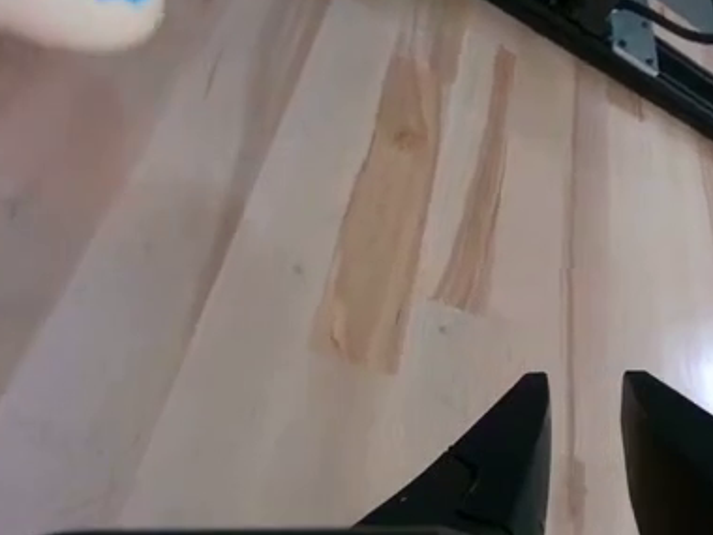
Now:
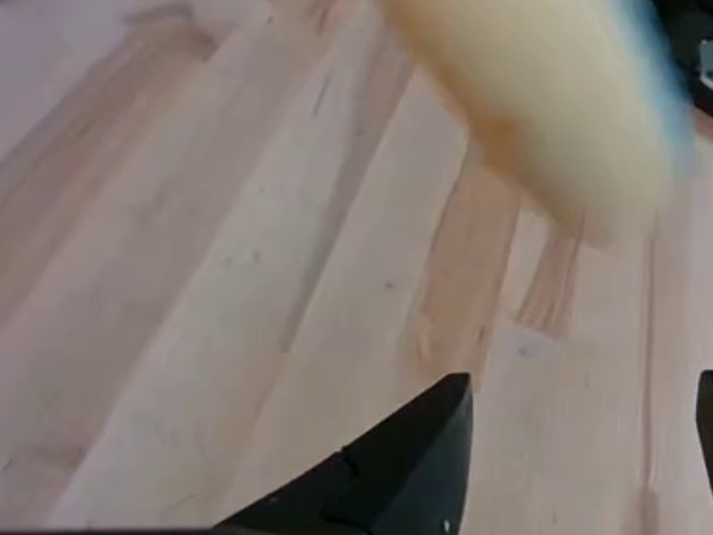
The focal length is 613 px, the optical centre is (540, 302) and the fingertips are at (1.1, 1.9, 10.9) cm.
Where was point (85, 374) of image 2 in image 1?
out of view
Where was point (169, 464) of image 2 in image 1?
[62, 470]
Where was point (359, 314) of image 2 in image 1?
[267, 301]
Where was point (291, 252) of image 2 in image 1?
[188, 240]
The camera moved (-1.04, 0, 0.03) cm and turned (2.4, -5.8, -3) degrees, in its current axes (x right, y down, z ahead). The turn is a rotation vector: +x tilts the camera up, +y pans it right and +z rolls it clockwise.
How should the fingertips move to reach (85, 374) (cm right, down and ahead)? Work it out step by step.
Match in image 1: out of view, so can't triangulate
Depth ≈ 21.8 cm
Right of the camera ≈ -16.4 cm
Down from the camera ≈ 2.6 cm
From the fingertips = (right, down, depth) - fingertips = (-16.4, 2.6, 21.8) - (1.1, 1.9, 10.9) = (-17.5, 0.7, 10.9) cm
Would the fingertips close on that exact spot? no
